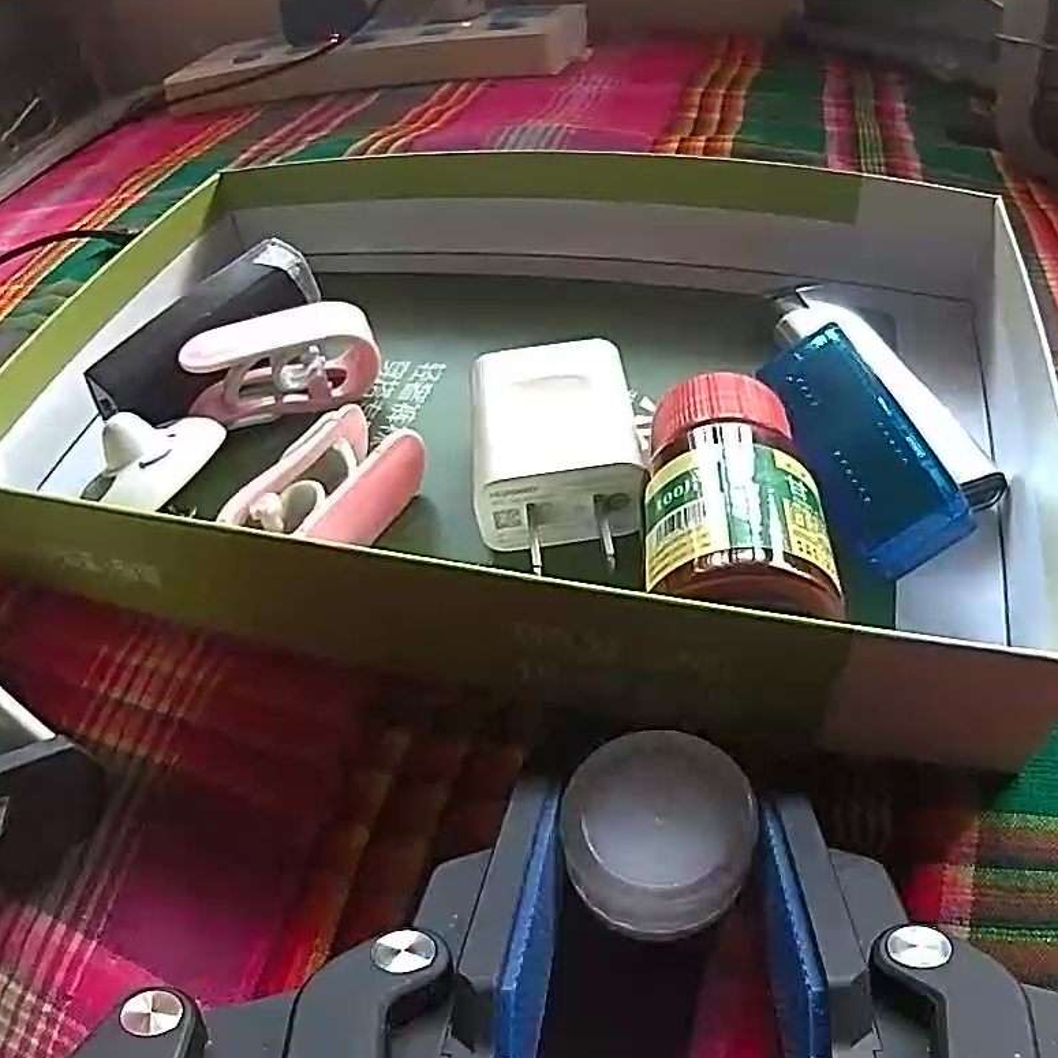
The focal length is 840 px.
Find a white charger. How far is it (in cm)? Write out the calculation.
Location: (559, 467)
Endpoints: (474, 462), (641, 450)
Span in pixels = √((641 − 474)² + (462 − 450)²) = 167 px
True span ≈ 3.1 cm
Depth = focal length × true span / span in pixels = 840 × 3.1 / 167 = 15.6 cm
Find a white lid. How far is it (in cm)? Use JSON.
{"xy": [657, 811], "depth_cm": 10.9}
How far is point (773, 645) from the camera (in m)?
0.115
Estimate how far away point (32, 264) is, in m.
0.278
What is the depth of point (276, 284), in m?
0.194
